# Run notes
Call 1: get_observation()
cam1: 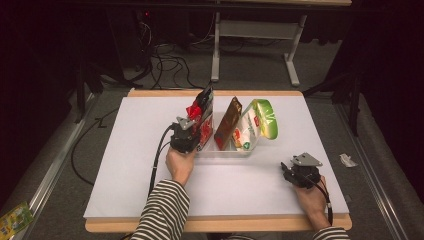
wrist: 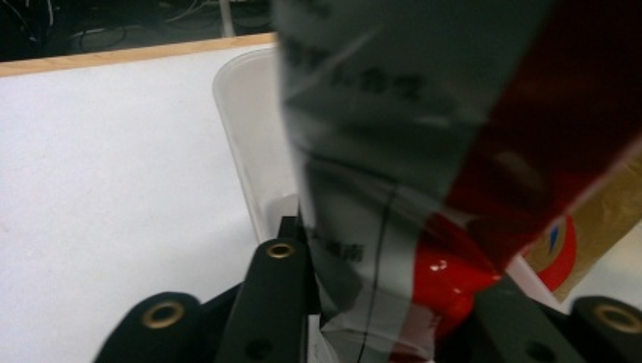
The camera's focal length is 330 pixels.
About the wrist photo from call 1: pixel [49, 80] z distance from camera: 10 in
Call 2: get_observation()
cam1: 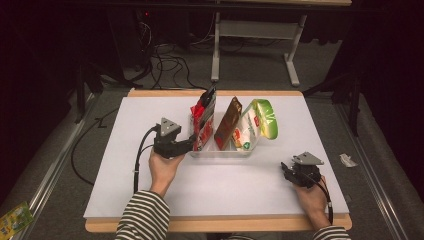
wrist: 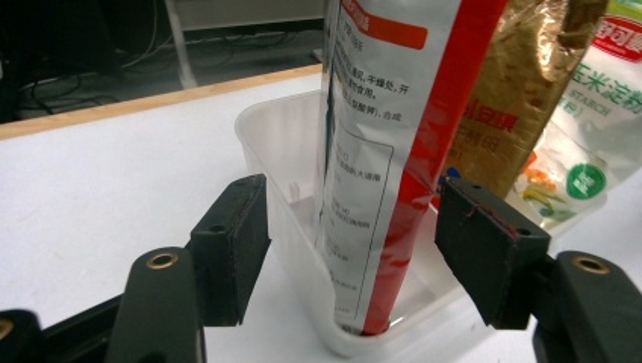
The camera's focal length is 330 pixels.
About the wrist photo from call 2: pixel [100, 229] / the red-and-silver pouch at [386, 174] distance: 9 in
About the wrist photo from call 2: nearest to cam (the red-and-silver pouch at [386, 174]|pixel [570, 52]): the red-and-silver pouch at [386, 174]
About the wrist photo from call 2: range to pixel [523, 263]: 3 in
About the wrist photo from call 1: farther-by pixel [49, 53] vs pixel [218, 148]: 42 in
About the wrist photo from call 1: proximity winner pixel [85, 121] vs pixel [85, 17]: pixel [85, 121]
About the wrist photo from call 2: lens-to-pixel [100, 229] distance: 9 in
